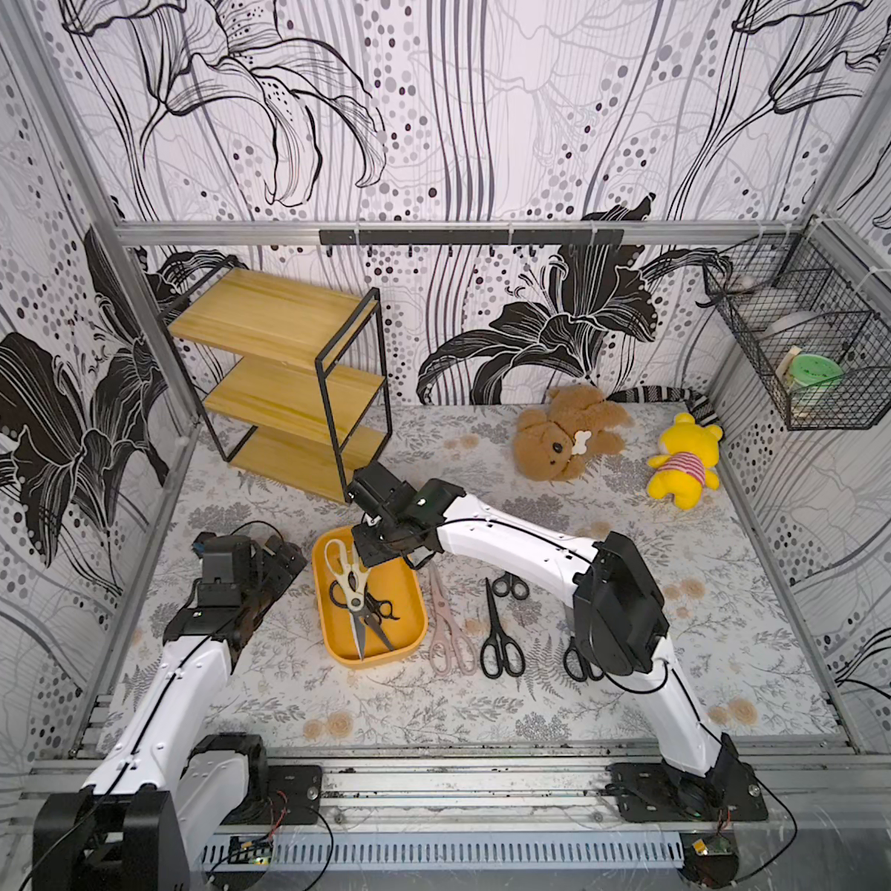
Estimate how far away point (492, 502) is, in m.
1.08
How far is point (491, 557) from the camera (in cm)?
61.6
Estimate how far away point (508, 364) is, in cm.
119.6
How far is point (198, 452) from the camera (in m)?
1.16
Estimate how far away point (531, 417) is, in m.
1.10
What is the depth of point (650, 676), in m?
0.57
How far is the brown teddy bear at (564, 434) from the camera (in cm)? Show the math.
Physical size: about 22.7 cm
Edge pixels: (514, 464), (613, 403)
Apparent size = sqrt((613 - 514)^2 + (464 - 403)^2) = 116 px
Focal length: about 540 px
Distance from the camera = focal length * physical size / apparent size = 540 * 22.7 / 116 = 105.7 cm
